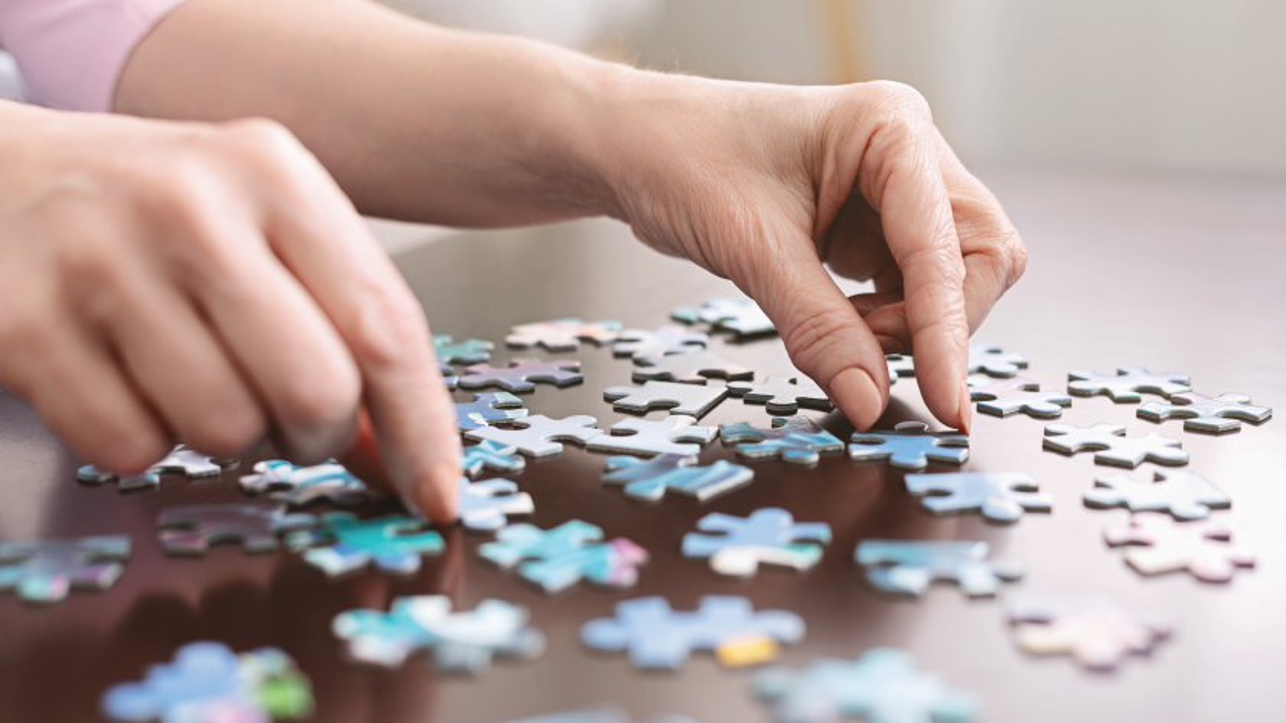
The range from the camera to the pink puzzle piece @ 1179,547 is 10.5 inches.
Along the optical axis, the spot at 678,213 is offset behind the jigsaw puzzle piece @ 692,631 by 5.4 inches.
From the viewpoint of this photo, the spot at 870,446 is 12.5 inches away.
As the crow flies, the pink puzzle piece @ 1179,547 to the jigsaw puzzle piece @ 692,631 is 3.3 inches.
